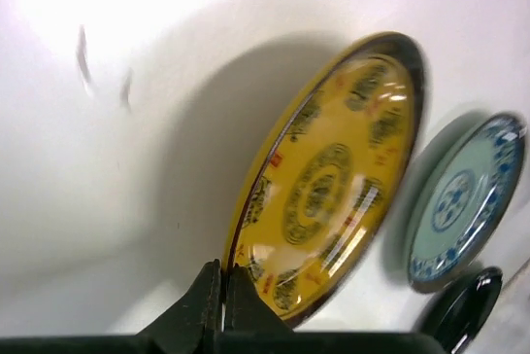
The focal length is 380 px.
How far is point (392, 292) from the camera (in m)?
0.312
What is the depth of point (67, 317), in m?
0.151
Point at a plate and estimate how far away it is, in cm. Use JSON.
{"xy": [464, 199], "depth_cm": 30.8}
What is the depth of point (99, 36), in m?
0.115
